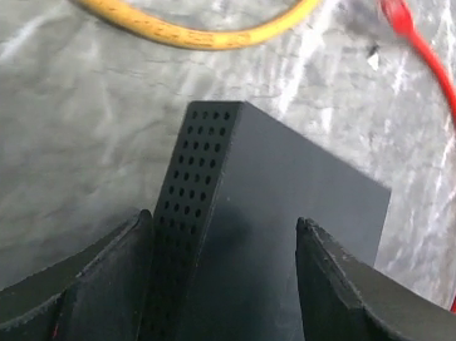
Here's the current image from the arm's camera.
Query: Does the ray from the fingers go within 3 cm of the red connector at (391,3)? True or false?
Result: False
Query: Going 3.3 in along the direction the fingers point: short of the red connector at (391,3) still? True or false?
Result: True
